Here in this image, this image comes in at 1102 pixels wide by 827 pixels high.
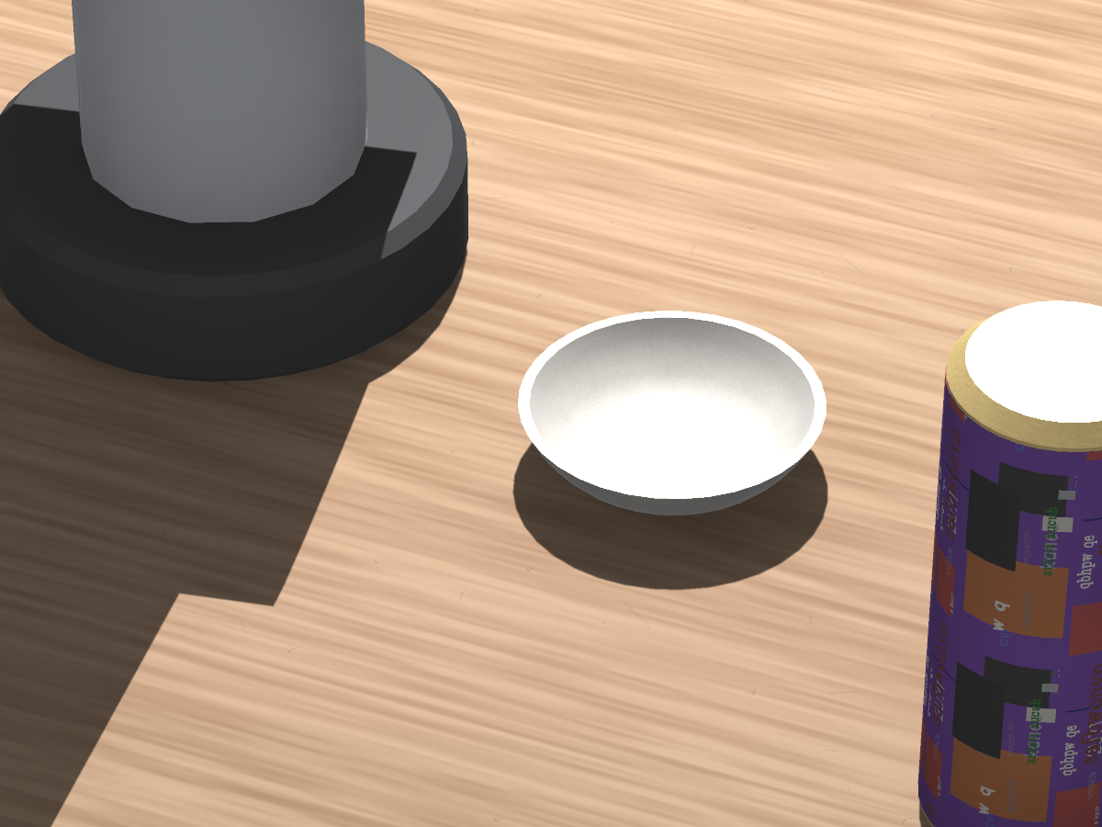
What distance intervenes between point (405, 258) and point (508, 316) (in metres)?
0.040

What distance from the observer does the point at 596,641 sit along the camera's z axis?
1180 millimetres

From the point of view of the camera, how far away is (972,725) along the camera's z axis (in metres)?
1.089

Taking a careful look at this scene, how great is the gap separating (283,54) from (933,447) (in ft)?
0.654

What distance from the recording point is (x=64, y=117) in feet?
4.270

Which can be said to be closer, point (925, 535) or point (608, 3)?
point (925, 535)

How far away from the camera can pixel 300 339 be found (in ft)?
4.121

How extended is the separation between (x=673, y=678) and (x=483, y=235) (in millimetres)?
194

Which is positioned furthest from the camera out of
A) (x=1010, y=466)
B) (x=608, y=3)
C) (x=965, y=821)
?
(x=608, y=3)

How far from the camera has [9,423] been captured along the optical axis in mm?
1250

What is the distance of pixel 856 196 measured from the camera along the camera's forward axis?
1.333 m

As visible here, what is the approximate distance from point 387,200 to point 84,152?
0.283ft

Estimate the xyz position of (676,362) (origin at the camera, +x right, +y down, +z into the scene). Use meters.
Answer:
(0.033, -0.014, 1.254)

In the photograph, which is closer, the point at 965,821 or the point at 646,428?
the point at 965,821

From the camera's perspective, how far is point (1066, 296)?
129.6cm

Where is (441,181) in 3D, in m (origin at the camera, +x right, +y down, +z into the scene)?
(-0.030, -0.063, 1.278)

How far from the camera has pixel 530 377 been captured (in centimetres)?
123.2

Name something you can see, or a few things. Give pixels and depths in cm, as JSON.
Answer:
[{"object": "bowl", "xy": [671, 411], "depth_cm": 124.8}]
